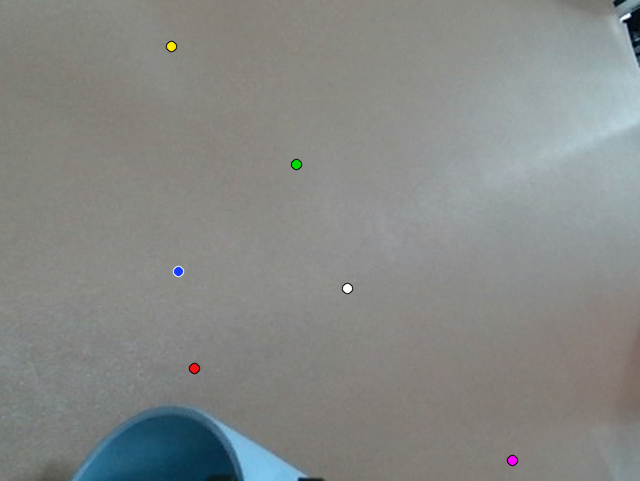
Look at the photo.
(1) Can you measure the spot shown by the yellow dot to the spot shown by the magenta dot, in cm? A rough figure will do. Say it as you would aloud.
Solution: thirty-one centimetres
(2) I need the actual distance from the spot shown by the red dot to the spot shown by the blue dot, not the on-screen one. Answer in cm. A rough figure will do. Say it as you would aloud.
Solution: four centimetres
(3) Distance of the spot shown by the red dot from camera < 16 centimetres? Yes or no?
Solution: no
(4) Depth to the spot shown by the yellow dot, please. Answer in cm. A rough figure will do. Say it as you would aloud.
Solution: thirty-one centimetres
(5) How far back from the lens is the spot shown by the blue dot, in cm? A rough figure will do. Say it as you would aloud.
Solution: twenty-six centimetres
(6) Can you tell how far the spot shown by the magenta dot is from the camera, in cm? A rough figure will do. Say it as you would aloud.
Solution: thirty-nine centimetres
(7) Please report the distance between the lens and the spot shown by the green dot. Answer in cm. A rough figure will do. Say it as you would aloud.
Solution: thirty-five centimetres
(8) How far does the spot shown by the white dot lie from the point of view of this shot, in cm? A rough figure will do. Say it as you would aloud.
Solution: thirty-four centimetres
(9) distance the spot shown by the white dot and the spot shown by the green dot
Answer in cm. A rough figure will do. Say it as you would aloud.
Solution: seven centimetres
